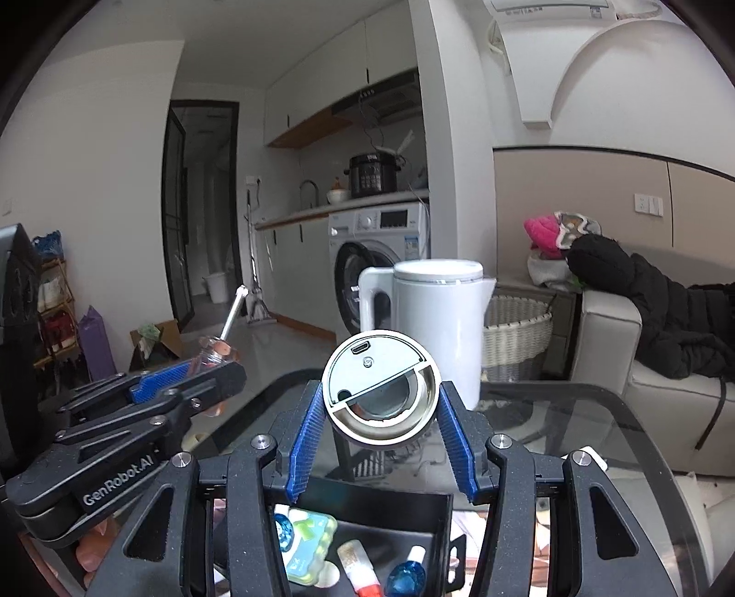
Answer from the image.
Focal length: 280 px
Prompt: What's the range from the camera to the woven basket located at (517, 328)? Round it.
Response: About 81 cm.

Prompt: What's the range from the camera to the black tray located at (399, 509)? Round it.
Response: About 20 cm.

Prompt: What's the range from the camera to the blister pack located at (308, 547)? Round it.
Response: About 18 cm.

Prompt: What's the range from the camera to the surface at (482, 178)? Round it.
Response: About 121 cm.

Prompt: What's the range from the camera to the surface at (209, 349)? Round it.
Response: About 14 cm.

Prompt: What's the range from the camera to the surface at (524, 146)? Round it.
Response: About 118 cm.

